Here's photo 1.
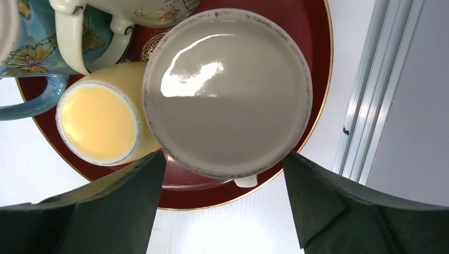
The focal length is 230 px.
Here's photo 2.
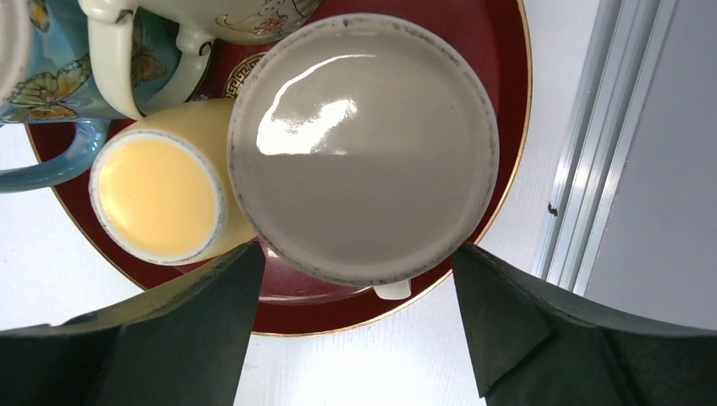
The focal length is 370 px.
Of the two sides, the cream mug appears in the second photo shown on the left.
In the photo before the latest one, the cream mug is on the left.
